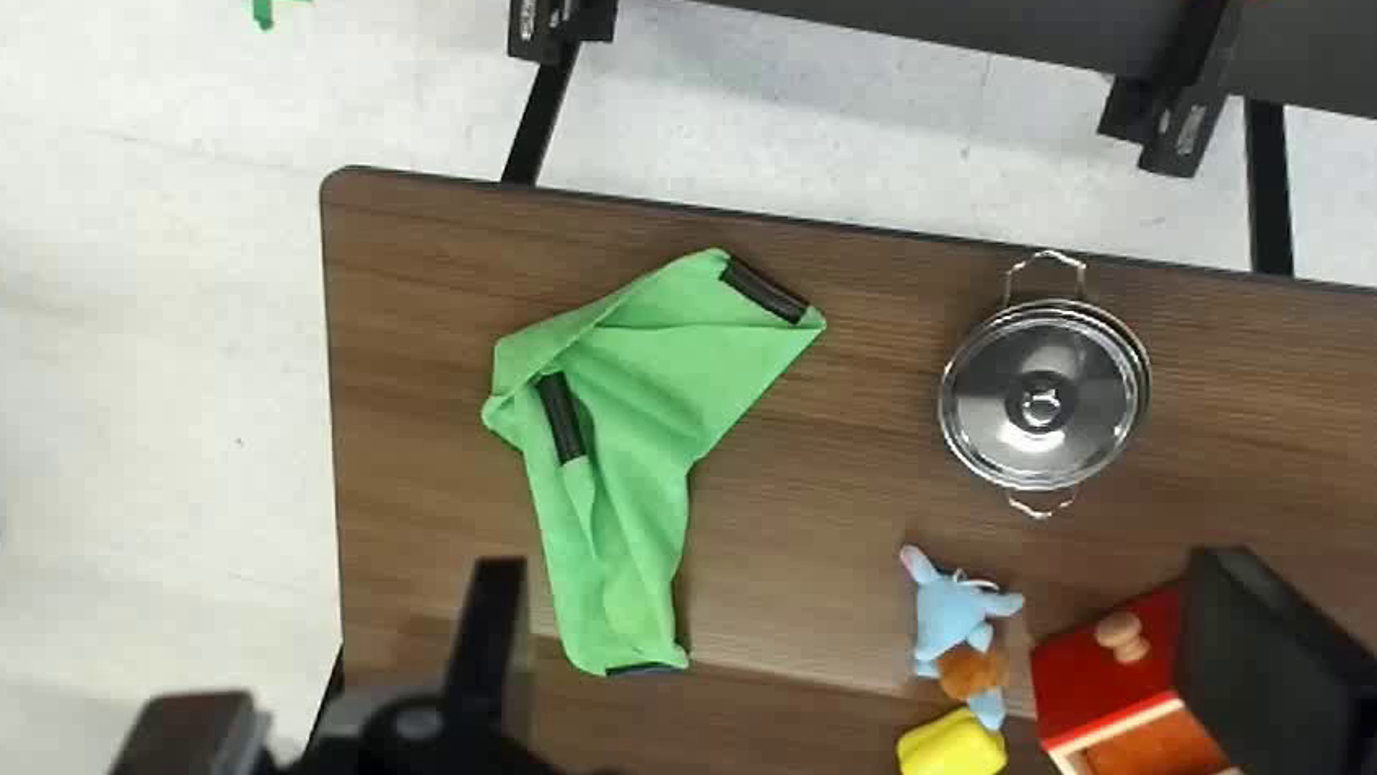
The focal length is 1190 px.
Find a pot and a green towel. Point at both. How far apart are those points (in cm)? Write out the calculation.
Pot: pixel (1044, 380), depth ≈ 59.1 cm
Green towel: pixel (653, 363), depth ≈ 66.5 cm
Gap in the image plane ≈ 19.4 cm
Depth gap = 66.5 - 59.1 = 7.4 cm
Distance = sqrt(gap in the image plane^2 + depth gap^2) = sqrt(19.4^2 + 7.4^2) = 20.8 cm
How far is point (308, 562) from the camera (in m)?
1.669
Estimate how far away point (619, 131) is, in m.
1.309
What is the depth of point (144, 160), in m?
1.440
